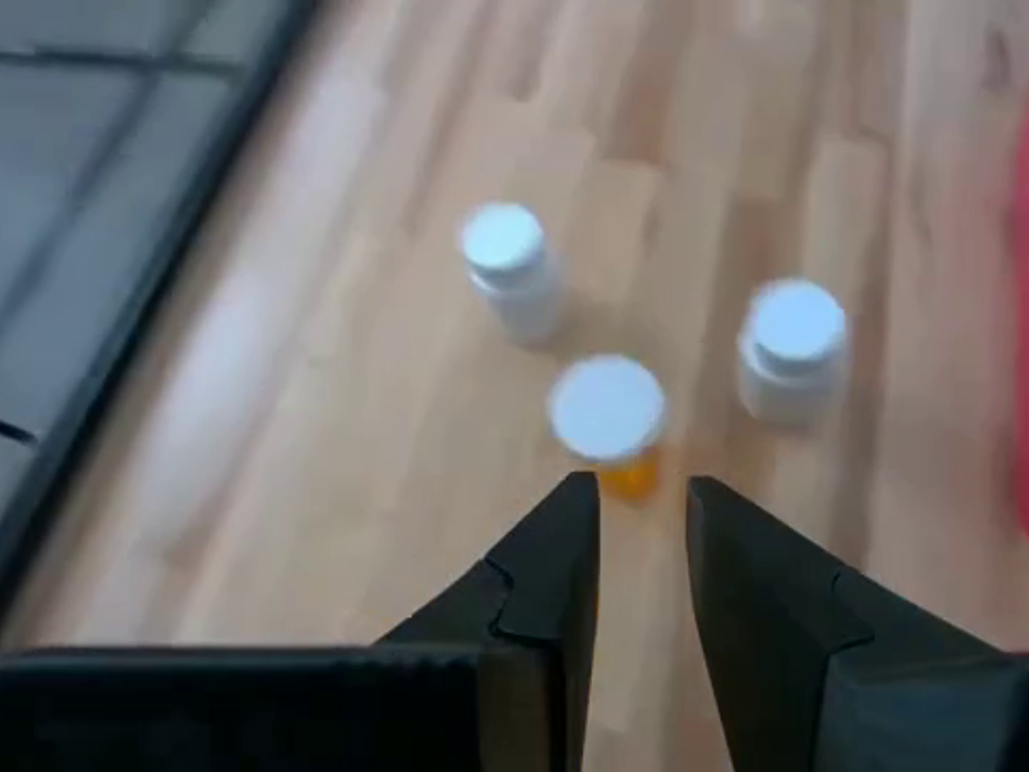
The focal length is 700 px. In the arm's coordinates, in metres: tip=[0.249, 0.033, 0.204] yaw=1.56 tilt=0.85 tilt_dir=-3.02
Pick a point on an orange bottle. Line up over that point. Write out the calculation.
Orange bottle: at (609, 419)
Spot straight below the gripper: (692, 666)
Offset right in the picture ≈ -0.024 m
Offset up in the picture ≈ 0.084 m
Picture right, in the arm's axes = (cos(yaw), sin(yaw)) = (cos(1.56), sin(1.56)) = (0.011, 1.000)
Picture up, in the arm's axes = (-sin(yaw), cos(yaw)) = (-1.000, 0.011)
Move = offset right * picture right + offset up * picture up = -0.024 * (0.011, 1.000) + 0.084 * (-1.000, 0.011) = (-0.084, -0.023) m
Target = tip + move = (0.249, 0.033) + (-0.084, -0.023) = (0.165, 0.010) m
Distance to move = sqrt((-0.084)^2 + (-0.023)^2) = 0.087 m
Lined up to begin with (within 0.02 m)? 0.087 >= 0.02, so no
